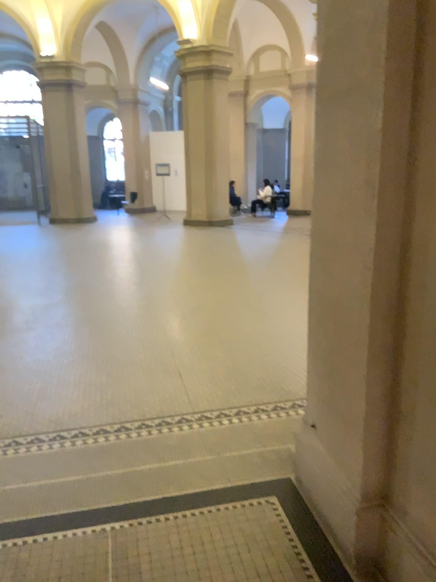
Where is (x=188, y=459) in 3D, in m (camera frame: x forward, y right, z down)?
(2.64, -0.15, 0.95)

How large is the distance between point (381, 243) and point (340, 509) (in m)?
1.07

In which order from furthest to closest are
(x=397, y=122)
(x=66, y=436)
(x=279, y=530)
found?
(x=66, y=436), (x=279, y=530), (x=397, y=122)

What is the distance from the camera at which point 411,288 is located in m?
1.63

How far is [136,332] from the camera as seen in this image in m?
4.71

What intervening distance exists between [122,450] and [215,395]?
2.78 ft

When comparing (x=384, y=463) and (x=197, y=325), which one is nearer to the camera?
(x=384, y=463)

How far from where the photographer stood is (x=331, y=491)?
2020 mm

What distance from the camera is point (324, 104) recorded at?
190cm

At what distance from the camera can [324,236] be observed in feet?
6.48

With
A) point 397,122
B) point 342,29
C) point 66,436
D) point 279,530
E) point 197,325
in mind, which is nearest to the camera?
point 397,122

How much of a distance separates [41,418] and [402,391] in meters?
2.30

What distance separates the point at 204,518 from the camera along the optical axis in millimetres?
2168

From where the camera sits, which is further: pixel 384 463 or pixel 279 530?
pixel 279 530

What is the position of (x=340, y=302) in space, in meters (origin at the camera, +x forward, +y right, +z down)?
(1.90, 0.48, 0.07)

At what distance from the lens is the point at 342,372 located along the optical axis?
194 centimetres

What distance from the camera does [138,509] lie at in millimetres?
2236

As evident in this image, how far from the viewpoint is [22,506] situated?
7.42ft

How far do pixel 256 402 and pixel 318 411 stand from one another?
110 centimetres

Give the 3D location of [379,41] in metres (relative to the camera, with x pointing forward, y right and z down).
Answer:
(1.54, 0.51, -0.77)

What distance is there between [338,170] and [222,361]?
2.41m

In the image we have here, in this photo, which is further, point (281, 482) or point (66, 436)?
point (66, 436)

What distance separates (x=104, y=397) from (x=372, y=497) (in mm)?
2029
